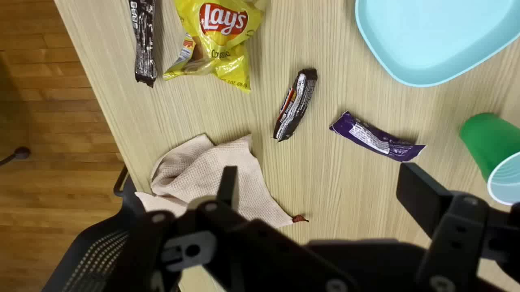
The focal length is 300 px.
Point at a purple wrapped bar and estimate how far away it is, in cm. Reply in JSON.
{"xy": [375, 138], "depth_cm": 46.4}
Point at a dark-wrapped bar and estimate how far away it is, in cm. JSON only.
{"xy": [295, 105], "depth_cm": 44.5}
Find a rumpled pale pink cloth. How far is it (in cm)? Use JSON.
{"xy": [202, 162], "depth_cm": 52.2}
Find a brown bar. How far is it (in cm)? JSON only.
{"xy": [144, 41], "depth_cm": 41.6}
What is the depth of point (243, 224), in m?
0.099
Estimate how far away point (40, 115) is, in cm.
150.7
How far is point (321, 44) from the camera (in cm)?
42.0
